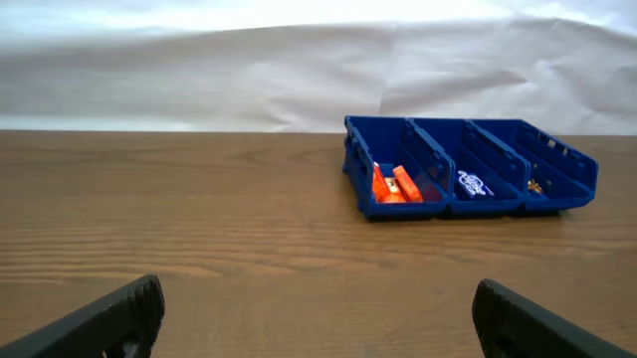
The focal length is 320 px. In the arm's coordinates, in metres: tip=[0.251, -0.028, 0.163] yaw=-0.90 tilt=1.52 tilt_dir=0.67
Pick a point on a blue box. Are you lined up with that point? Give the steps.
Blue box: at (499, 149)
Spot straight below the gripper: below the picture
Gap right in the picture ≈ 0.236 m
Gap up in the picture ≈ 0.342 m
Picture right, in the arm's axes = (cos(yaw), sin(yaw)) = (cos(-0.90), sin(-0.90)) = (0.622, -0.783)
Picture up, in the arm's axes = (-sin(yaw), cos(yaw)) = (0.783, 0.622)
Move = gap right × picture right + gap up × picture up = 0.236 × (0.622, -0.783) + 0.342 × (0.783, 0.622) = (0.415, 0.028) m
Goal = tip + move = (0.251, -0.028) + (0.415, 0.028) = (0.666, 0.000) m
Length of the move = √(0.415² + 0.028²) = 0.416 m
Lined up (within 0.02 m)? 0.416 ≥ 0.02, so no
